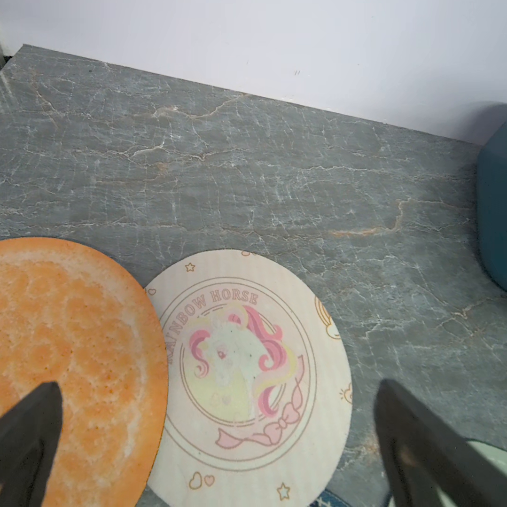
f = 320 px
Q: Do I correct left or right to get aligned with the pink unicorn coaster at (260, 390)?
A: right
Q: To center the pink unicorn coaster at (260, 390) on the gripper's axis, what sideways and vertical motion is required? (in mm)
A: right: 38; down: 120
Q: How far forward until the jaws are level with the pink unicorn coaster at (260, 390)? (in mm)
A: 91
